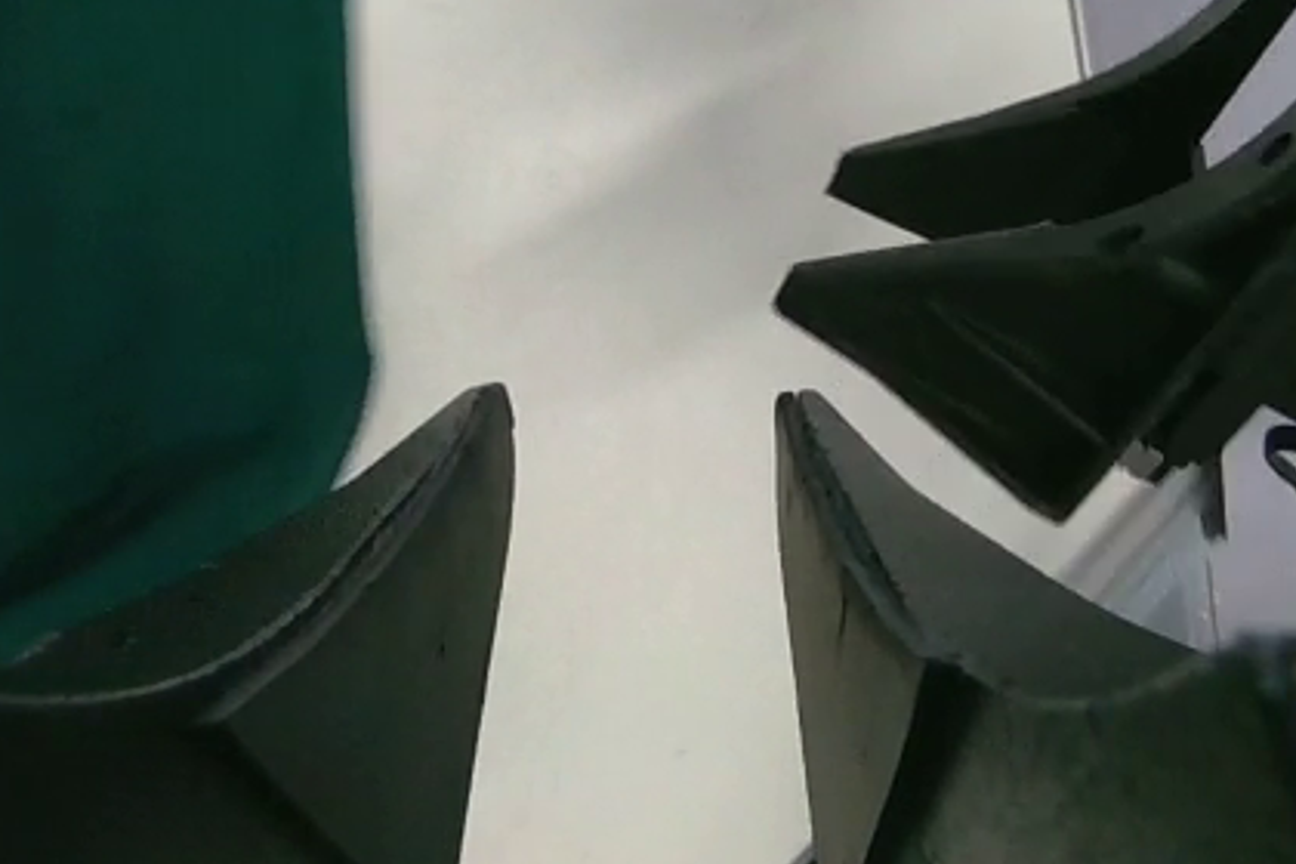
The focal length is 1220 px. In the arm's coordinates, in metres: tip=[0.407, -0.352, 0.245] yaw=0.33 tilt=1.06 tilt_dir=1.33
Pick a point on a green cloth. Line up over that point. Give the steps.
Green cloth: at (38, 356)
Where the gripper would land: (63, 291)
Gap right in the picture ≈ -0.007 m
Gap up in the picture ≈ -0.017 m
Picture right, in the arm's axes = (cos(yaw), sin(yaw)) = (cos(0.33), sin(0.33)) = (0.946, 0.324)
Picture up, in the arm's axes = (-sin(yaw), cos(yaw)) = (-0.324, 0.946)
Move = gap right × picture right + gap up × picture up = -0.007 × (0.946, 0.324) + (-0.017) × (-0.324, 0.946) = (-0.001, -0.018) m
Goal = tip + move = (0.407, -0.352) + (-0.001, -0.018) = (0.406, -0.370) m
Length of the move = √((-0.001)² + (-0.018)²) = 0.018 m
Lined up before moving (within 0.02 m)? 0.018 < 0.02, so yes
